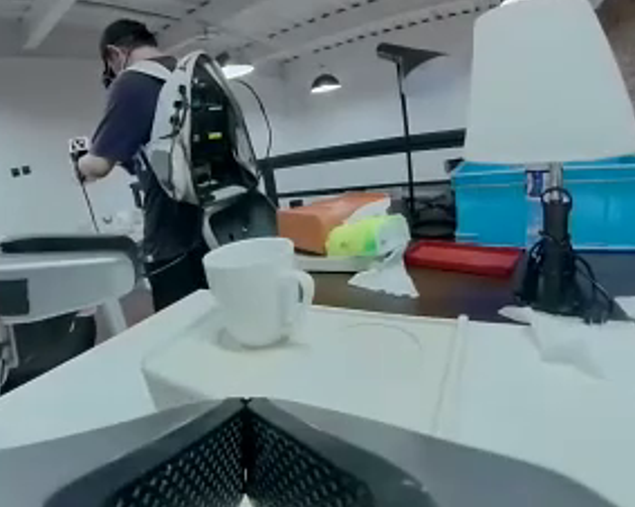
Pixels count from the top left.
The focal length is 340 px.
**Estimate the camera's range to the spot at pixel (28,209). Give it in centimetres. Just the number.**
271.1

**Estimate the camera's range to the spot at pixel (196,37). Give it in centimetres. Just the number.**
356.5

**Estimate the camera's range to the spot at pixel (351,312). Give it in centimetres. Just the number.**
31.4

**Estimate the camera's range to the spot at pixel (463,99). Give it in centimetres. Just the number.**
488.3

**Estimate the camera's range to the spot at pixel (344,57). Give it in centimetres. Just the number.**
517.6

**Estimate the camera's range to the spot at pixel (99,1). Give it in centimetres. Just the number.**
247.4

